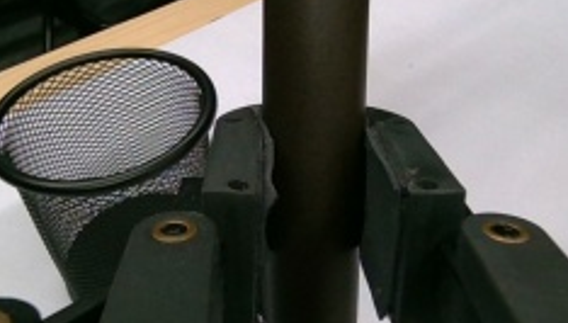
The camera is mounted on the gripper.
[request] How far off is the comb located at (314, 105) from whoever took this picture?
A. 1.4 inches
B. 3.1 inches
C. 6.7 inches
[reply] B.
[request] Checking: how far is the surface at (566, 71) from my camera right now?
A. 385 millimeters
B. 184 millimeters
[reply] A.
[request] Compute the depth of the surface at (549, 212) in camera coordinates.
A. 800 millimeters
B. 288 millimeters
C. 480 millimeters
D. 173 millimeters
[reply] B.
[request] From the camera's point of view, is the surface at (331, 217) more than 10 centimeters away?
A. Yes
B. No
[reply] B.
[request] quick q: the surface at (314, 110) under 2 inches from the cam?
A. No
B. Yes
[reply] A.
